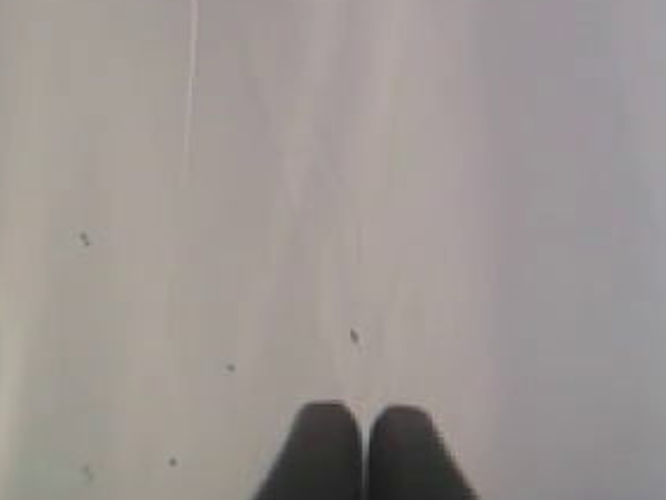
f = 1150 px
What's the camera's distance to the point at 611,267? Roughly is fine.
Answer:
78 cm
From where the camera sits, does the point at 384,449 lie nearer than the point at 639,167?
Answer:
yes
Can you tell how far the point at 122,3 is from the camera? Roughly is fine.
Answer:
81 cm
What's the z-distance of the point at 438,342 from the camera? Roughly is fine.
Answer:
81 cm
